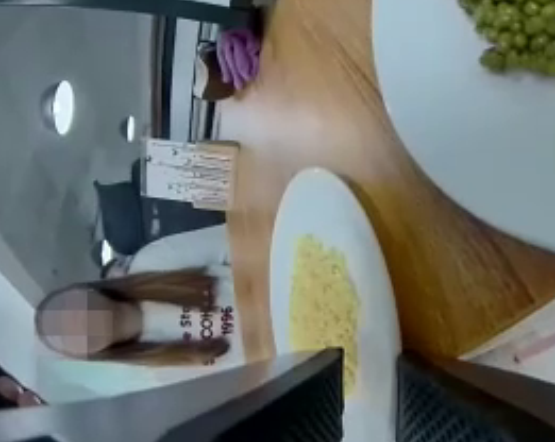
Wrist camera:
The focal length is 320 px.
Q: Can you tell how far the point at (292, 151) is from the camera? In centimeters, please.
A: Looks like 24.4cm.
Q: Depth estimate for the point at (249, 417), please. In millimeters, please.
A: Its depth is about 70mm.
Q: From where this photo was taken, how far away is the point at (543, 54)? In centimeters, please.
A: Approximately 4.8cm.
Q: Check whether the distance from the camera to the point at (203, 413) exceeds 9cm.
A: no
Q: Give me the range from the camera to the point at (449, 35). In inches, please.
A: Its depth is about 2.9in.
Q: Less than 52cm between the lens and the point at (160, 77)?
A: no
